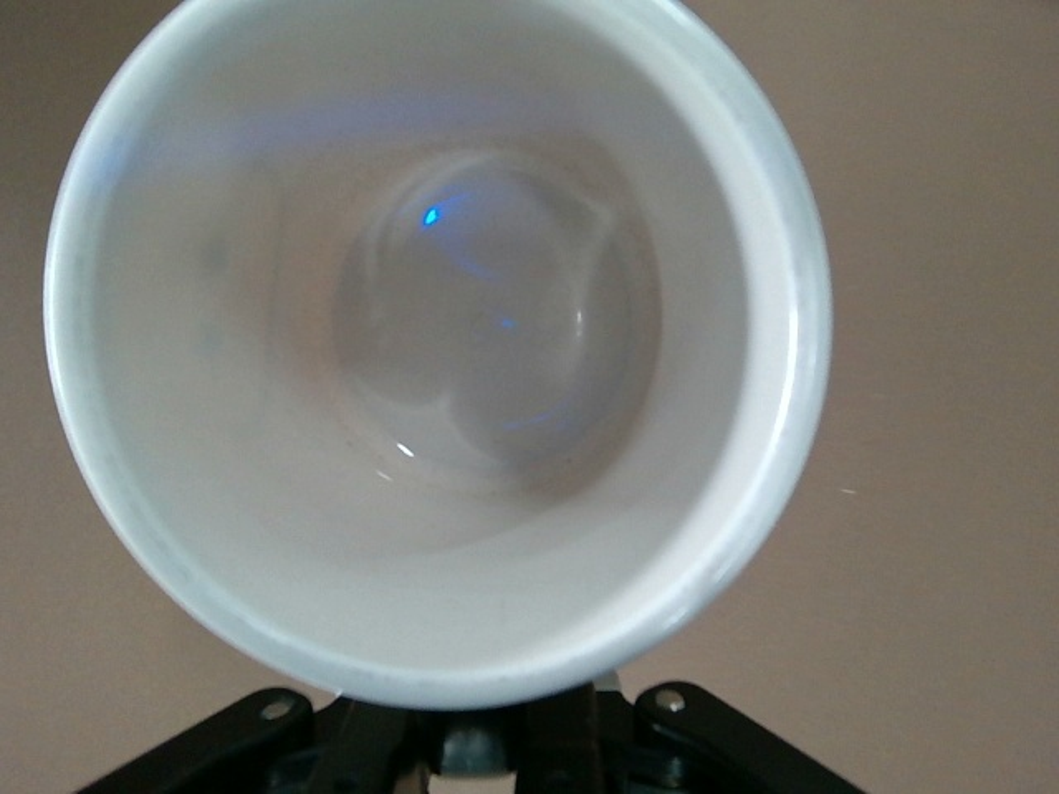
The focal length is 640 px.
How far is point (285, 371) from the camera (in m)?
0.131
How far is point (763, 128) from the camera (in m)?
0.082
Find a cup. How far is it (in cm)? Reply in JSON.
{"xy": [439, 298], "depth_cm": 15.9}
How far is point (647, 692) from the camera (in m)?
0.114
